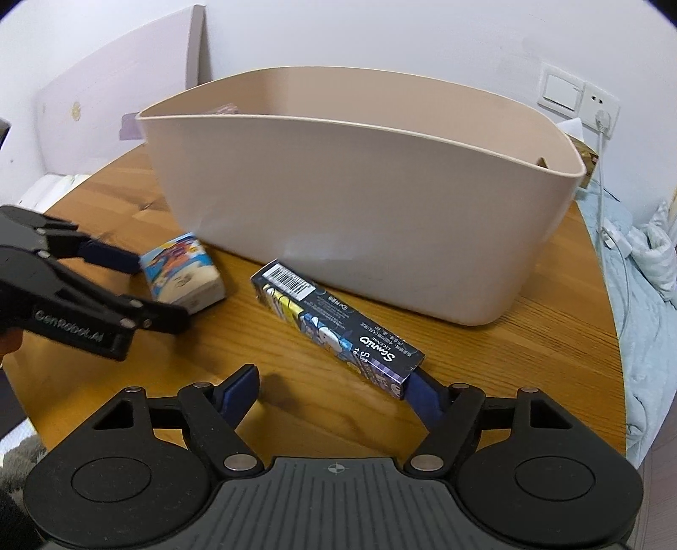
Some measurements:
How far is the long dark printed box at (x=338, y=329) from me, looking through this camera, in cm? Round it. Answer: The camera is 17 cm from the long dark printed box at (x=338, y=329).
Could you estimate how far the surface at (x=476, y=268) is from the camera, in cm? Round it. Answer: 15 cm, roughly.
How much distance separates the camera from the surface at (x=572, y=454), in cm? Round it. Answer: Estimated at 5 cm.
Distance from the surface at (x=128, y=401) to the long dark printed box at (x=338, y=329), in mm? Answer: About 112 mm, straight-line.
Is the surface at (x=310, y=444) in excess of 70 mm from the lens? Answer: yes
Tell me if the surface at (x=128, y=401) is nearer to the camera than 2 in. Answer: no
